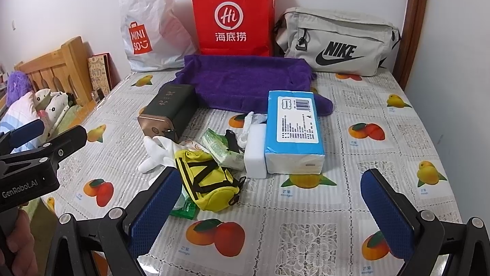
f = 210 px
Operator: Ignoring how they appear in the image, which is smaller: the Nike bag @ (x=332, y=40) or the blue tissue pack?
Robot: the blue tissue pack
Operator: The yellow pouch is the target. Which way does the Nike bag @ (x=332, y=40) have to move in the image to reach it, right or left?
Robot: left
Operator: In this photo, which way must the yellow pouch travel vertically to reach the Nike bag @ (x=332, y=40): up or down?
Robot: up
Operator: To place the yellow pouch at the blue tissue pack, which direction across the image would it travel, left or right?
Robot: right
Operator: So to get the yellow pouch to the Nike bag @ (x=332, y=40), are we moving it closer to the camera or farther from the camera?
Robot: farther
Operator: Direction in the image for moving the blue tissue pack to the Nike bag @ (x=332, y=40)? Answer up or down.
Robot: up
